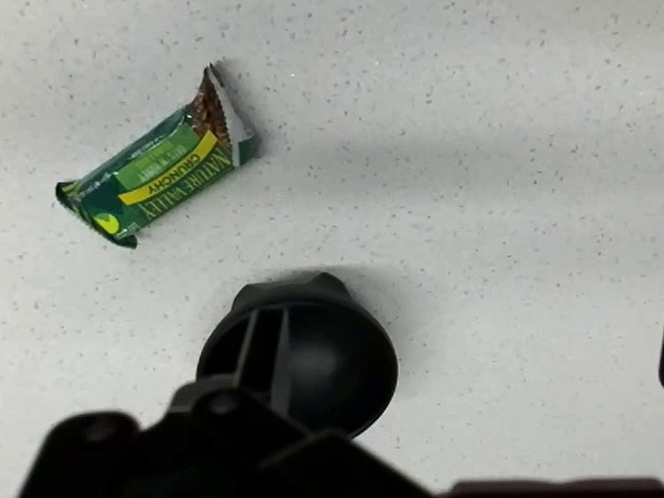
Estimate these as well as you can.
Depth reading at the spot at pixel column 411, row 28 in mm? 382
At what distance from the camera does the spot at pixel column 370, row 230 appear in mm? 445
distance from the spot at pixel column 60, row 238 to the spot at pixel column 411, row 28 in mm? 243
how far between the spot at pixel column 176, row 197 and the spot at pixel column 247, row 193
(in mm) 45
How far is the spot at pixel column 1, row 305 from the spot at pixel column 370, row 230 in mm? 241
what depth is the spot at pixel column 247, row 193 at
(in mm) 423
